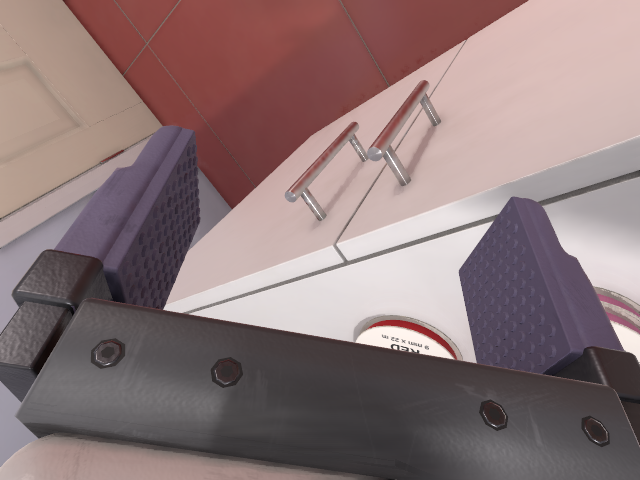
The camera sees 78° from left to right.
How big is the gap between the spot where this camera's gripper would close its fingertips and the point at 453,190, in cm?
15.1

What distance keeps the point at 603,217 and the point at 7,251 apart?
1.202m

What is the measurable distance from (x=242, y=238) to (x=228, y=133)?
35.10 inches

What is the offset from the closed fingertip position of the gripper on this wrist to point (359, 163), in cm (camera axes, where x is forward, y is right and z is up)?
(34.7, 3.9, 8.2)

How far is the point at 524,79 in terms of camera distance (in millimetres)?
360

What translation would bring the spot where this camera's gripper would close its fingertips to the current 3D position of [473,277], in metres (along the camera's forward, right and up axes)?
(0.003, 0.043, -0.023)

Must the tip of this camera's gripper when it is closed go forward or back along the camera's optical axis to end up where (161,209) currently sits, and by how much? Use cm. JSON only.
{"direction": "back", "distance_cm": 3.4}

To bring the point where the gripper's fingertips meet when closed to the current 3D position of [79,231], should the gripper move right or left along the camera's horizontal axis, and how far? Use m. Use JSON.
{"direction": "left", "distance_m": 0.057}

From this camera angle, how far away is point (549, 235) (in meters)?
0.110

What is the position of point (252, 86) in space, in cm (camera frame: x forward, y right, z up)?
(118.1, -20.0, 45.4)

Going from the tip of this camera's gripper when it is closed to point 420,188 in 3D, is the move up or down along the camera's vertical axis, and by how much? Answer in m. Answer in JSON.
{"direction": "up", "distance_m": 0.028}

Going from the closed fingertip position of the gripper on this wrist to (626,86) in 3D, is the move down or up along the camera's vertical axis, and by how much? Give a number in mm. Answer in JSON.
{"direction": "up", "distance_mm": 79}

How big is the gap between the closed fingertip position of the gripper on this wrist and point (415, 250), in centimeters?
15.7

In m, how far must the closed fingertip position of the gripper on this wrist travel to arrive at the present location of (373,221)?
0.169

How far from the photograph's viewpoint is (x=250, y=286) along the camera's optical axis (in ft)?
1.263

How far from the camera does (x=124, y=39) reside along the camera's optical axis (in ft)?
4.172

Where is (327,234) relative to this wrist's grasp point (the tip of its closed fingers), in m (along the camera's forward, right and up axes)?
(0.205, -0.002, -0.005)

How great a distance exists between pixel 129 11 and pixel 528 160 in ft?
4.458

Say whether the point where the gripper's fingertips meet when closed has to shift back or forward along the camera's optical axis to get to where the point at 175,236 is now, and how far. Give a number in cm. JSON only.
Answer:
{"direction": "back", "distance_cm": 2.0}

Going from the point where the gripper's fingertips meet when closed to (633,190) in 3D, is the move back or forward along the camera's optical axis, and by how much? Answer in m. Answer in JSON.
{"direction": "forward", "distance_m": 0.067}
